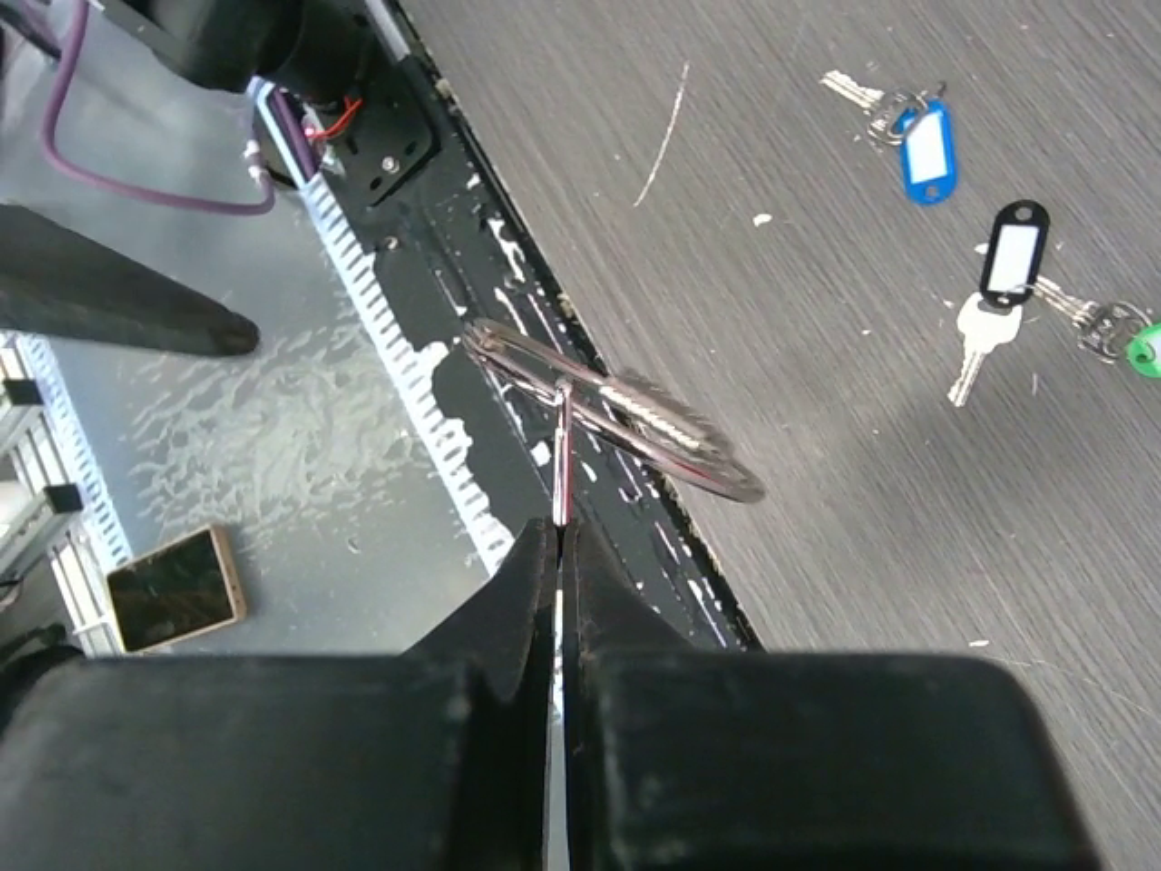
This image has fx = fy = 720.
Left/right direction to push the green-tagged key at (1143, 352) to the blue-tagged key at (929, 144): left.
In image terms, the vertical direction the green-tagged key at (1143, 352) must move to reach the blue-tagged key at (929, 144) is up.
